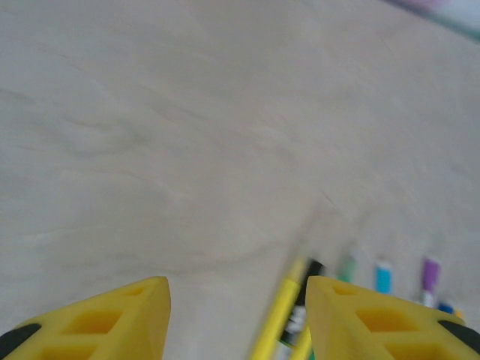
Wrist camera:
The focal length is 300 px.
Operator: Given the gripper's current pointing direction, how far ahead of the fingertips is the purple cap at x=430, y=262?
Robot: 0.187 metres ahead.
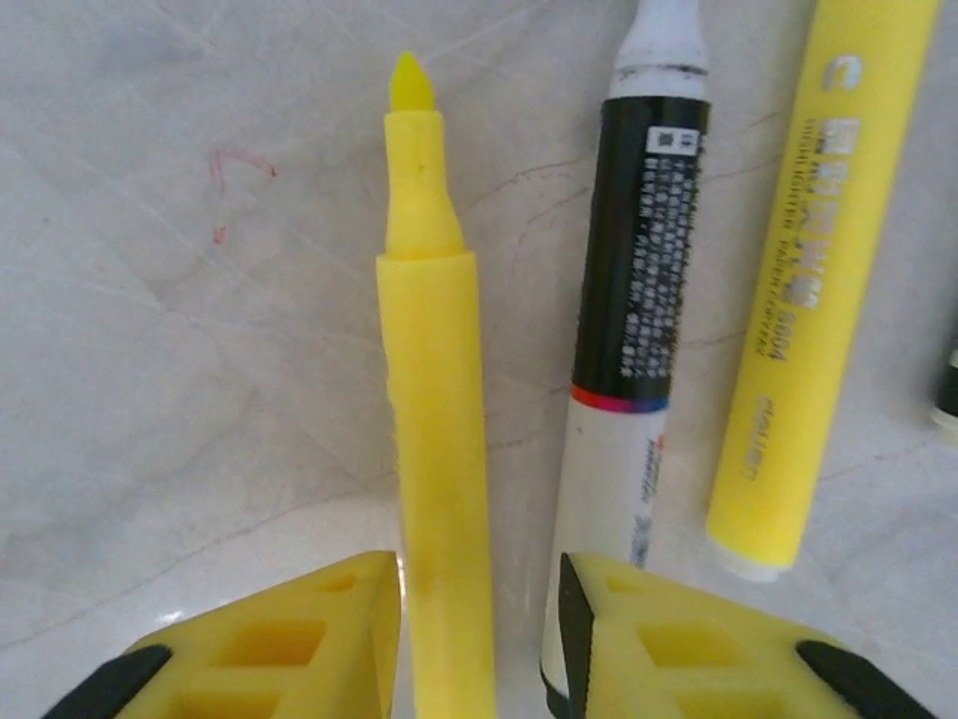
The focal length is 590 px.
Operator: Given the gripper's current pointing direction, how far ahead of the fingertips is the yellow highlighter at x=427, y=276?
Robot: 0.011 metres ahead.
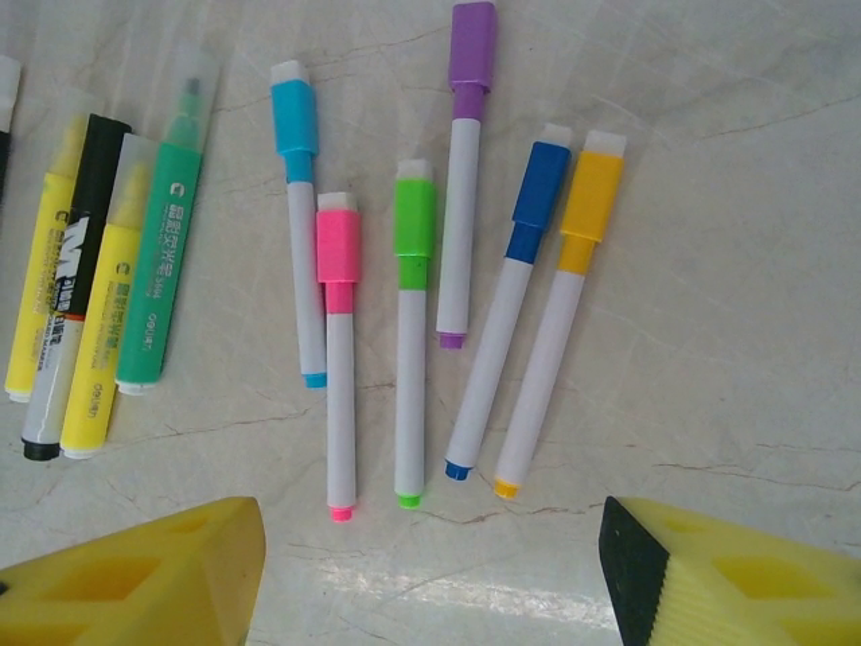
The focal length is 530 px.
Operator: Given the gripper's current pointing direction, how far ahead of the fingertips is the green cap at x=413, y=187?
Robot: 0.101 metres ahead.
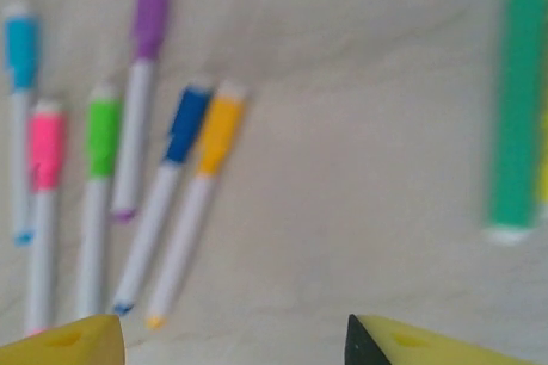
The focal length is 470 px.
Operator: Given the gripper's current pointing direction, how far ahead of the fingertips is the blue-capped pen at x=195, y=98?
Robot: 0.125 metres ahead.
